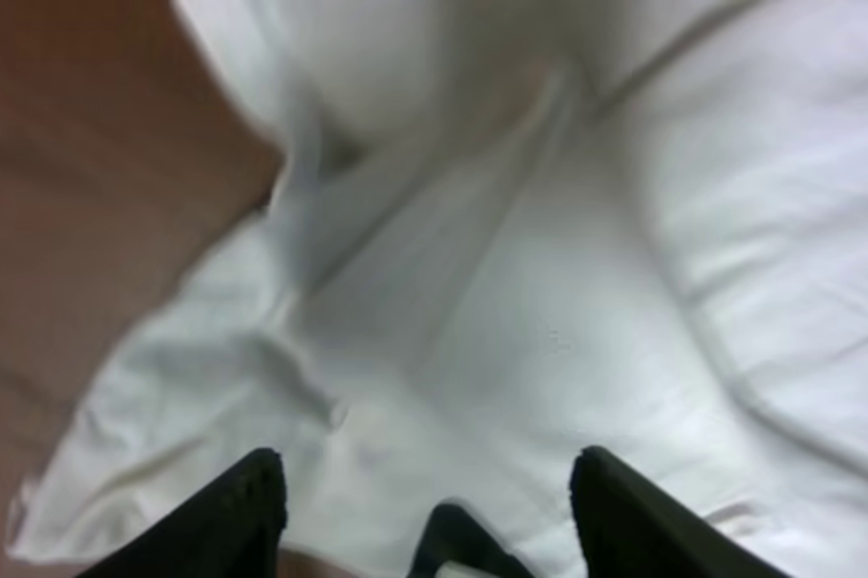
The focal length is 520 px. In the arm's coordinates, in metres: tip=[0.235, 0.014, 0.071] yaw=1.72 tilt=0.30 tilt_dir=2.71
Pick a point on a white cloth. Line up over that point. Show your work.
White cloth: at (431, 329)
Where the gripper would land: (385, 340)
Gap right in the image ≈ 0.016 m
Gap up in the image ≈ 0.003 m
Image right, in the arm's axes = (cos(yaw), sin(yaw)) = (cos(1.72), sin(1.72)) = (-0.149, 0.989)
Image up, in the arm's axes = (-sin(yaw), cos(yaw)) = (-0.989, -0.149)
Move = gap right × image right + gap up × image up = 0.016 × (-0.149, 0.989) + 0.003 × (-0.989, -0.149) = (-0.005, 0.015) m
New position = tip + move = (0.235, 0.014) + (-0.005, 0.015) = (0.230, 0.029) m
Length of the move = √((-0.005)² + 0.015²) = 0.016 m
Lined up to begin with (within 0.02 m)? 0.016 < 0.02, so yes
